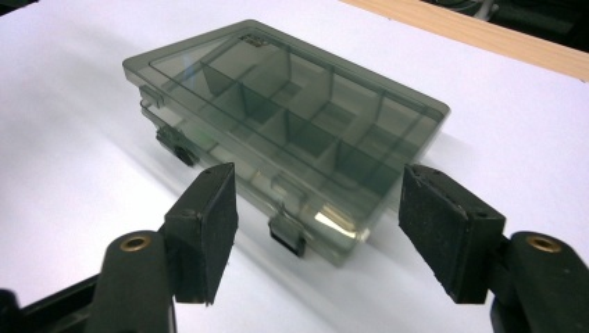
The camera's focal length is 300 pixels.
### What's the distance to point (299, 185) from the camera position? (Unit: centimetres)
17.7cm

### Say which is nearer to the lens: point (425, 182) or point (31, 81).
point (425, 182)

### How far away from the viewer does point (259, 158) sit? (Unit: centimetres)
18.2cm

